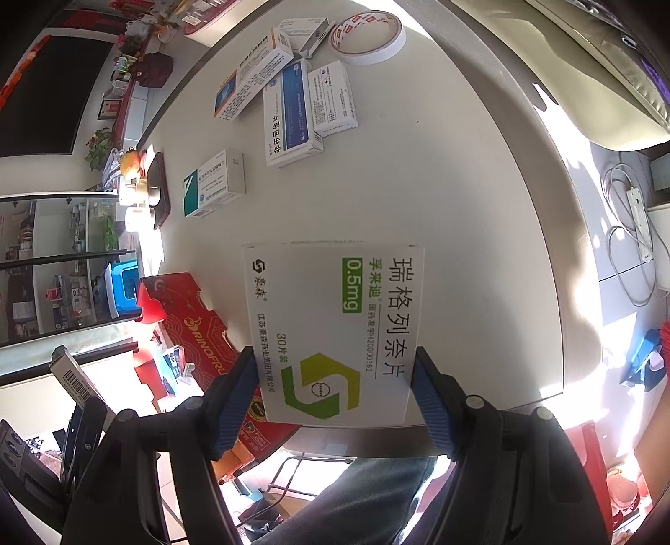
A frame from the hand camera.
(1) The surface at (200,124) is how far from the camera?
Solution: roughly 36.9cm
(2) The surface at (332,227) is how far from the camera?
Solution: roughly 25.6cm
(3) The green logo at (349,384) is how far from the camera?
Solution: roughly 10.7cm
